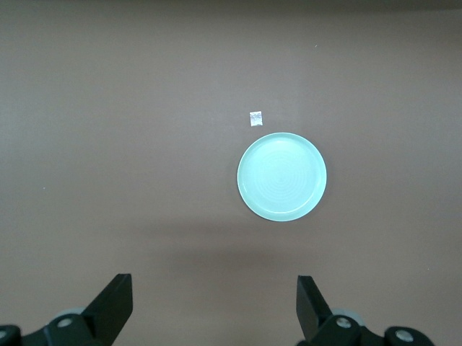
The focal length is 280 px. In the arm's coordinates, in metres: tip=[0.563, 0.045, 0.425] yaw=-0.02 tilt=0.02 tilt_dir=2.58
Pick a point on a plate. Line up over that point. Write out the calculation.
Plate: at (281, 171)
Spot straight below the gripper: (231, 189)
Error right in the picture ≈ 0.106 m
Error up in the picture ≈ 0.036 m
Picture right, in the arm's axes = (cos(yaw), sin(yaw)) = (cos(-0.02), sin(-0.02)) = (1.000, -0.020)
Picture up, in the arm's axes = (-sin(yaw), cos(yaw)) = (0.020, 1.000)
Move = error right × picture right + error up × picture up = 0.106 × (1.000, -0.020) + 0.036 × (0.020, 1.000) = (0.107, 0.034) m
Target = tip + move = (0.563, 0.045) + (0.107, 0.034) = (0.670, 0.079) m
Distance to move = √(0.107² + 0.034²) = 0.112 m
Lined up before moving (within 0.02 m)? 0.112 ≥ 0.02, so no
